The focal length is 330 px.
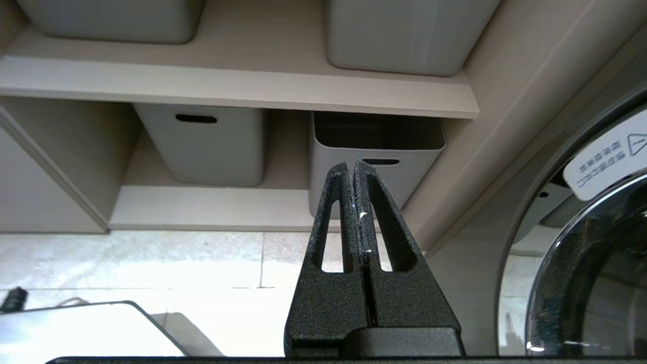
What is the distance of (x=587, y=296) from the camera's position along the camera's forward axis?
352 mm

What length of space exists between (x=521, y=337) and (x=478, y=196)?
0.889 feet

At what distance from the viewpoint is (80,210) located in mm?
686

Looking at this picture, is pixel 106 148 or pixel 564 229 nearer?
pixel 564 229

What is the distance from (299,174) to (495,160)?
505 mm

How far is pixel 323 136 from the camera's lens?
2.727 feet

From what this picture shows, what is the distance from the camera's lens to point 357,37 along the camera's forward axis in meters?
0.487

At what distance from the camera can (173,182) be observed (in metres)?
0.842

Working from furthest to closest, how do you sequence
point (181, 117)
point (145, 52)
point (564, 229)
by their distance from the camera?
1. point (181, 117)
2. point (145, 52)
3. point (564, 229)

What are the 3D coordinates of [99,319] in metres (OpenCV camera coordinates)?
(-0.335, 0.206, 0.484)

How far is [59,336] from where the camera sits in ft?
1.547

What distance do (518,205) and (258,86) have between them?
16.13 inches

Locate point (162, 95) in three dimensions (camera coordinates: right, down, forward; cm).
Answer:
(-23.6, -12.4, 47.5)

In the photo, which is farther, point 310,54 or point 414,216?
point 414,216

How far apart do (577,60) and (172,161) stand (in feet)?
2.476

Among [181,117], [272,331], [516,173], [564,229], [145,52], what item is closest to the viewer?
[564,229]

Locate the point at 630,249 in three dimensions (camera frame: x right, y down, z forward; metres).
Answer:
(0.294, 0.067, 0.313)

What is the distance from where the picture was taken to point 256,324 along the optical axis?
2.366ft

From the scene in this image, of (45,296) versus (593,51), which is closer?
(593,51)

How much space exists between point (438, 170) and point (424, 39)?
26.7cm

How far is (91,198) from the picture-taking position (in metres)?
0.696

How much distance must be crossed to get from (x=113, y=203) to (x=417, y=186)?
28.16 inches

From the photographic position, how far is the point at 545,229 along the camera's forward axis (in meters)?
0.380
